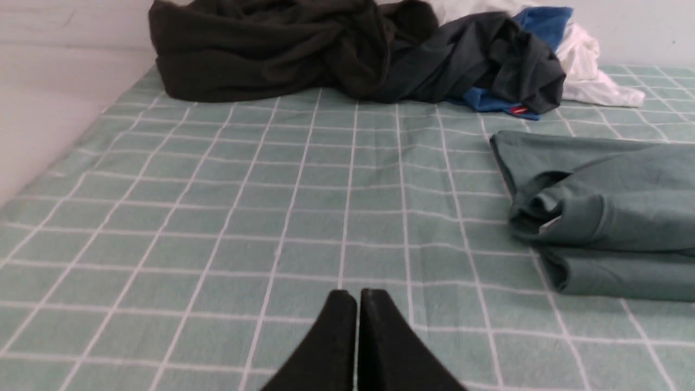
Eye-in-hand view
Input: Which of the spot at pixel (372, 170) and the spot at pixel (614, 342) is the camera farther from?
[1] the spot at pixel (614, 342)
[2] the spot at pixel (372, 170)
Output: [2]
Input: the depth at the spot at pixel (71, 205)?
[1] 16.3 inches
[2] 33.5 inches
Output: [1]
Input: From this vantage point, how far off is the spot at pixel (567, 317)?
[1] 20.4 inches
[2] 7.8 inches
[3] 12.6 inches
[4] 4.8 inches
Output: [3]
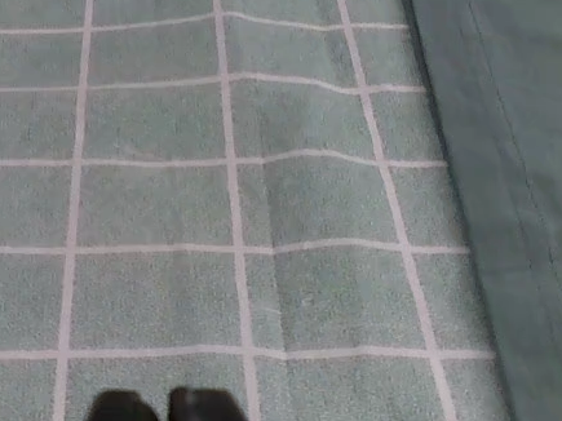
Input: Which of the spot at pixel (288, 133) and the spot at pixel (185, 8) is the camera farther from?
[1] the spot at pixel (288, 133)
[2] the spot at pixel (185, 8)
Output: [2]
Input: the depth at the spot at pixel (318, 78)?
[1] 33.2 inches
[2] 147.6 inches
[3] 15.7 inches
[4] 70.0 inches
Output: [3]
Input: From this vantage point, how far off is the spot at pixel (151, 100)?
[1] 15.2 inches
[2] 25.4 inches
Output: [1]
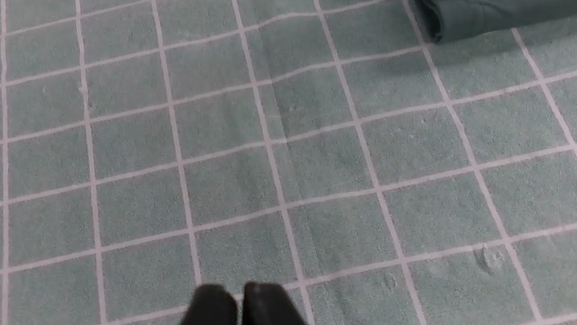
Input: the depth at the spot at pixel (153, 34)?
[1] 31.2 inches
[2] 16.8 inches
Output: [2]
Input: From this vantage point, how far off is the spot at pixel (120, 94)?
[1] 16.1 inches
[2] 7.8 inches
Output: [1]
